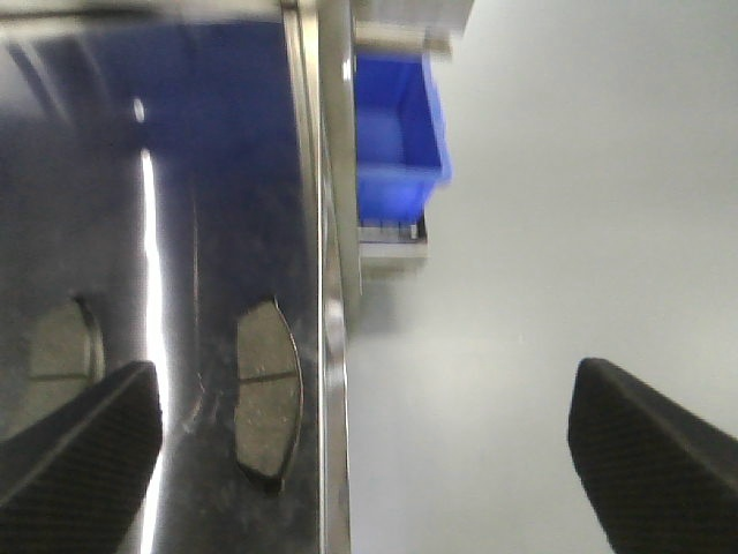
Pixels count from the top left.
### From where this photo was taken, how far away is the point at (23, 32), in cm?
Around 53.0 cm.

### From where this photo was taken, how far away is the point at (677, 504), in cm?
Around 8.5 cm.

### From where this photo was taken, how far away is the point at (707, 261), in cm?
Around 144.2 cm.

